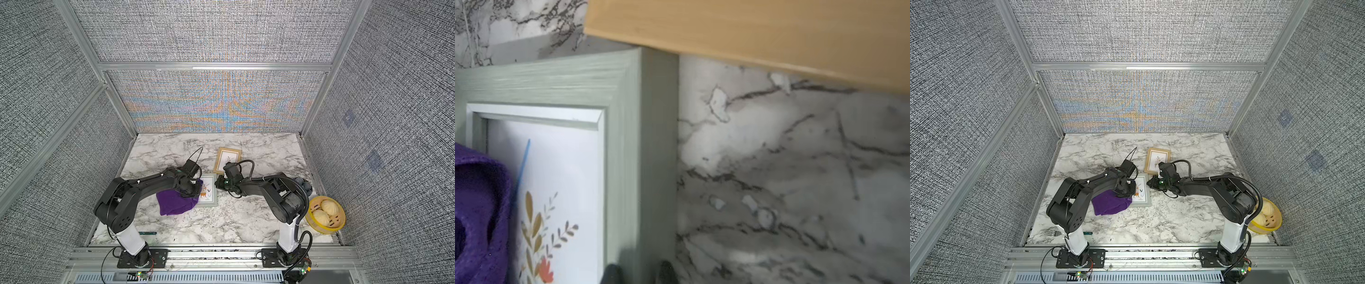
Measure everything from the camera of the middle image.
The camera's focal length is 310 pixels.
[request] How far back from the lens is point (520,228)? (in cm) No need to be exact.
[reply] 14 cm from the camera.
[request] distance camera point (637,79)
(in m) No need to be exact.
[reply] I'd say 0.08 m.
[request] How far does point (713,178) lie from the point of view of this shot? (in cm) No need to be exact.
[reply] Somewhere near 9 cm.
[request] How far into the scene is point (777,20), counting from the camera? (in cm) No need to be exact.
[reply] Roughly 7 cm.
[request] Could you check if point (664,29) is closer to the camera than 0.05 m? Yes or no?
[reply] no
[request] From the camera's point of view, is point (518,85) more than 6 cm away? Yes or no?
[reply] yes
